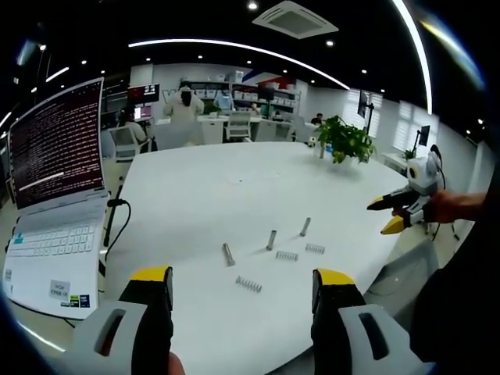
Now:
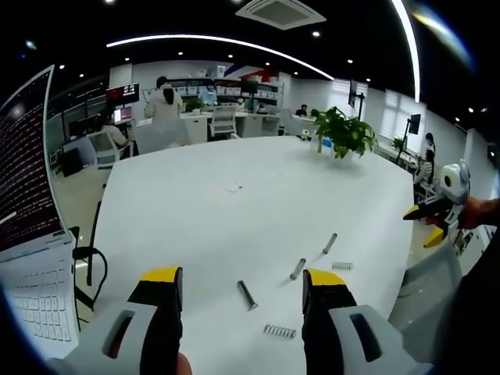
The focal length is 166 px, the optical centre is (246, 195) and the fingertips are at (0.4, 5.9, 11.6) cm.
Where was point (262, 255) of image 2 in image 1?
[247, 230]
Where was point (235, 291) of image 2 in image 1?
[219, 251]
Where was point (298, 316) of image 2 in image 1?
[266, 277]
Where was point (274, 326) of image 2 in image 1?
[245, 280]
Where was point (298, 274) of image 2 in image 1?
[272, 246]
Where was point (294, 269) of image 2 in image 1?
[268, 242]
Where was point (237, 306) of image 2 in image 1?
[219, 262]
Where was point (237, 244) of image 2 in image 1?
[229, 220]
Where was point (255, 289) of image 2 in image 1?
[236, 252]
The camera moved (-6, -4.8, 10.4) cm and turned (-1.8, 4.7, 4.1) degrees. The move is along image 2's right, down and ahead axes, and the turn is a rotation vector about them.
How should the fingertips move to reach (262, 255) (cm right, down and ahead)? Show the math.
In image 1: (247, 230)
Lens distortion: too large to triangulate
Depth ~ 33.4 cm
Right of the camera ~ 3.6 cm
Down from the camera ~ 12.8 cm
From the fingertips = (right, down, depth) - fingertips = (3.6, 12.8, 33.4) - (0.4, 5.9, 11.6) = (3.2, 6.9, 21.8) cm
Between the fingers? no
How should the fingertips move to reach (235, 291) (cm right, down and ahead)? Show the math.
In image 1: (219, 251)
Lens distortion: too large to triangulate
Depth ~ 26.0 cm
Right of the camera ~ -1.9 cm
Down from the camera ~ 17.2 cm
From the fingertips = (right, down, depth) - fingertips = (-1.9, 17.2, 26.0) - (0.4, 5.9, 11.6) = (-2.3, 11.3, 14.4) cm
Between the fingers? no
